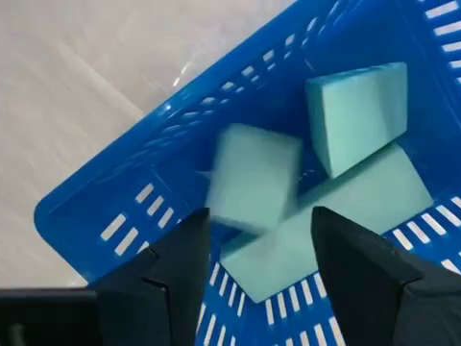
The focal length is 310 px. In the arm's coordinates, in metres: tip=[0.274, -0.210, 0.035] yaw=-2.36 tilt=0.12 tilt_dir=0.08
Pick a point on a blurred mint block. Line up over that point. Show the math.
Blurred mint block: pixel (253, 181)
Spot straight below the gripper: (269, 201)
Offset right in the picture ≈ -0.006 m
Offset up in the picture ≈ 0.008 m
Picture right, in the arm's axes = (cos(yaw), sin(yaw)) = (cos(-2.36), sin(-2.36)) = (-0.710, -0.704)
Picture up, in the arm's axes = (-sin(yaw), cos(yaw)) = (0.704, -0.710)
Move = offset right × picture right + offset up × picture up = -0.006 × (-0.710, -0.704) + 0.008 × (0.704, -0.710) = (0.010, -0.001) m
New position = tip + move = (0.274, -0.210) + (0.010, -0.001) = (0.284, -0.211) m
Distance to move = √(0.010² + (-0.001)²) = 0.010 m
Lined up before moving (within 0.02 m)? 0.010 < 0.02, so yes
